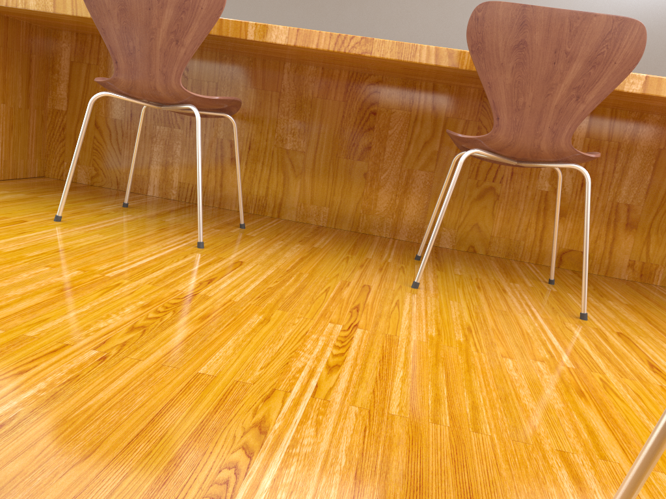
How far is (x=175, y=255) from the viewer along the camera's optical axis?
1.39m

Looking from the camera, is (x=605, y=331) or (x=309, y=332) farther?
(x=605, y=331)

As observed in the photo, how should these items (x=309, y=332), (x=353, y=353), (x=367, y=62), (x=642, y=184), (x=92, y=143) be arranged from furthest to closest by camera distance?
1. (x=92, y=143)
2. (x=642, y=184)
3. (x=367, y=62)
4. (x=309, y=332)
5. (x=353, y=353)

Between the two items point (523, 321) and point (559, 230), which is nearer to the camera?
point (523, 321)

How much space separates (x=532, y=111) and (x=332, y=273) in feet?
2.01

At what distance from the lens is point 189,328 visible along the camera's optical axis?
0.94m

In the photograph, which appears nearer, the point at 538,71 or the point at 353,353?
the point at 353,353

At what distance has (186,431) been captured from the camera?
643 millimetres

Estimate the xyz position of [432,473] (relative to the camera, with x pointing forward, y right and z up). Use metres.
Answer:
(0.63, 0.11, -0.25)

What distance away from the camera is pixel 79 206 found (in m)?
1.79

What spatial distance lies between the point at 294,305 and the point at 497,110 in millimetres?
671

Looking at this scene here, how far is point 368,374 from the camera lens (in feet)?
2.86

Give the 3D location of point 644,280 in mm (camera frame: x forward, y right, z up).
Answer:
(1983, 1070, -106)

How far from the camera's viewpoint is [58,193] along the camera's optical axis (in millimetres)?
1968

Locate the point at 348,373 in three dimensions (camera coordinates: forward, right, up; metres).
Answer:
(0.86, 0.02, -0.19)

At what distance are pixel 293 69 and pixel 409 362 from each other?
1.40 metres

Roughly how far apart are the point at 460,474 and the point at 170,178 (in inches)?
70.7

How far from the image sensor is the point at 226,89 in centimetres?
209

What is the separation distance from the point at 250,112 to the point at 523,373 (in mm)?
1463

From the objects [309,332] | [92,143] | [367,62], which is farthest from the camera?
[92,143]

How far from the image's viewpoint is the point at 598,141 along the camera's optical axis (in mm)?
1927

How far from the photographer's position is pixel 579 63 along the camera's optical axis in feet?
4.23

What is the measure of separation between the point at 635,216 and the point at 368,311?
1246 mm
